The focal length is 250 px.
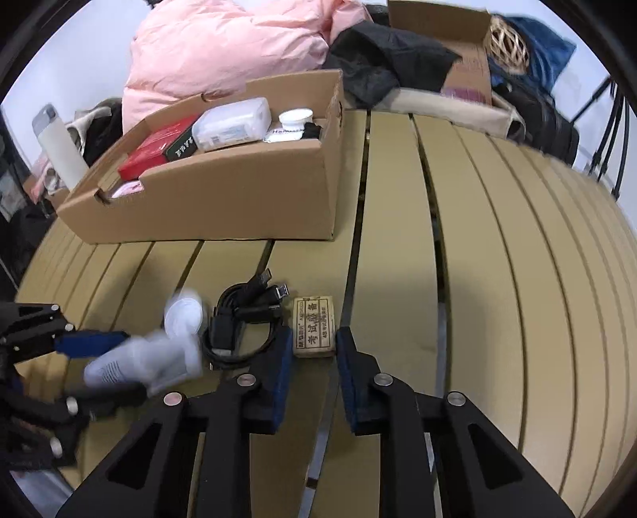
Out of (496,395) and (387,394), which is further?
(496,395)

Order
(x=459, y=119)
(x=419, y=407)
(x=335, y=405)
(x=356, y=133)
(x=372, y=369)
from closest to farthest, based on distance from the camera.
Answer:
(x=419, y=407) < (x=372, y=369) < (x=335, y=405) < (x=356, y=133) < (x=459, y=119)

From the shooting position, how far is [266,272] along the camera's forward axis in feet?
0.452

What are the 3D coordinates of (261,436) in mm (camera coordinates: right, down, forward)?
(-27, 85, 103)

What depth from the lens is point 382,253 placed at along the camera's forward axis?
15.5 centimetres

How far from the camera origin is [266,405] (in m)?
0.069

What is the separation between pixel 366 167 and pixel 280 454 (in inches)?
9.28

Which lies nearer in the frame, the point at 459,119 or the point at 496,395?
the point at 496,395

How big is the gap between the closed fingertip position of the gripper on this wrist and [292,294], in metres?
0.031

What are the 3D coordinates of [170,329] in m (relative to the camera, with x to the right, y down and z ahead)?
(-0.088, 0.036, 0.128)

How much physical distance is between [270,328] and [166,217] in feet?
0.372

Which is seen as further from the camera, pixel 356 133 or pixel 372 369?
pixel 356 133

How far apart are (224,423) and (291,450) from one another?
2.54 inches

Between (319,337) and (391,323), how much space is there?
4.1cm

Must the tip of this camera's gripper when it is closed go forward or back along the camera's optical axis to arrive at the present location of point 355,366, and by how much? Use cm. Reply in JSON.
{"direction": "back", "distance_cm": 4.2}

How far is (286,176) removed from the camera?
0.388 ft

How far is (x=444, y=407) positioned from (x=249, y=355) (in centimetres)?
9.9

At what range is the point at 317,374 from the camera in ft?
0.390

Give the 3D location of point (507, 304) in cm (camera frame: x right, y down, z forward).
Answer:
(12.5, 2.2, 12.2)

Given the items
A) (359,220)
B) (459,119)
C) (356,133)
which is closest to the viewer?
(359,220)

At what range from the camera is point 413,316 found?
0.129 meters

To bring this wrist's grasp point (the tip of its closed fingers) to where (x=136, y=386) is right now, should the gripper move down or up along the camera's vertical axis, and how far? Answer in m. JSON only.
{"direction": "down", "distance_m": 0.027}

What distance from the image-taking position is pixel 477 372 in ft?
0.344

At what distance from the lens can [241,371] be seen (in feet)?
0.403

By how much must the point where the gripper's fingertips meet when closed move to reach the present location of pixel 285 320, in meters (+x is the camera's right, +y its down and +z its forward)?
(-0.018, -0.008, 0.007)

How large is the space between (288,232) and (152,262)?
0.124 meters

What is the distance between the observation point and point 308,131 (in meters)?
0.191
